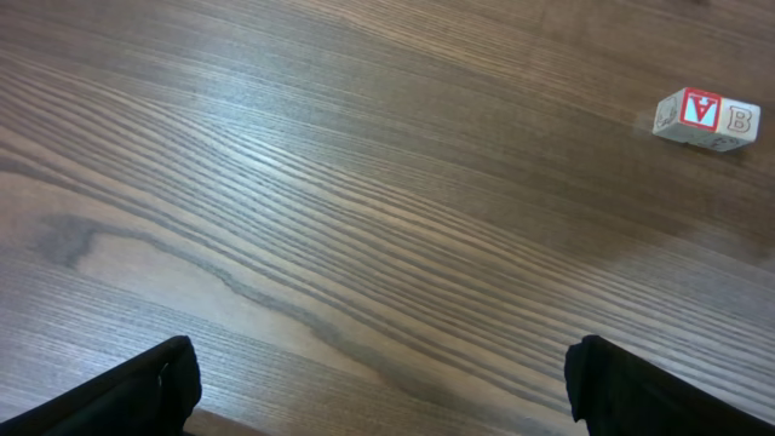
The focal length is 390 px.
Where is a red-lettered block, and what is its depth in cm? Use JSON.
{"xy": [711, 121], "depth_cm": 30.0}
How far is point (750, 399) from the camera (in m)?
0.307
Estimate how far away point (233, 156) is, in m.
0.328
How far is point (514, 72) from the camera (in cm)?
33.7
